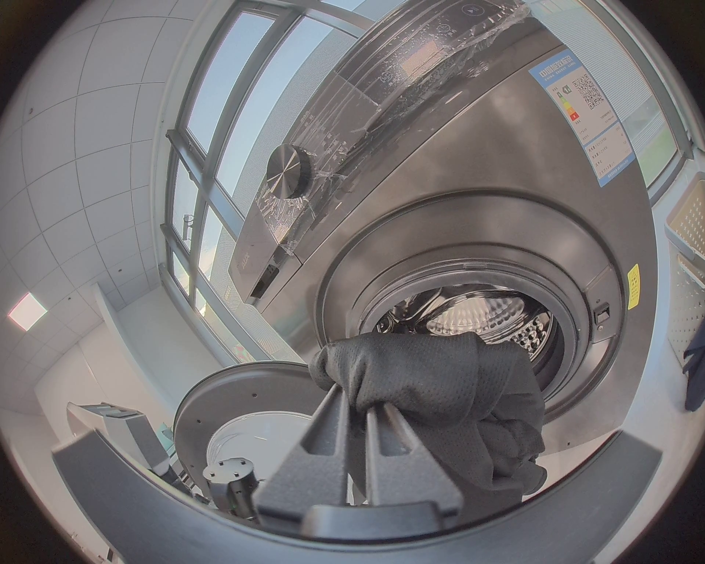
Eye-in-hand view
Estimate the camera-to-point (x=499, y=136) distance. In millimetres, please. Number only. 102
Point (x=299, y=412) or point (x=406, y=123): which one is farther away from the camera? point (x=299, y=412)
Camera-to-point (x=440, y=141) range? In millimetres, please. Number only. 124
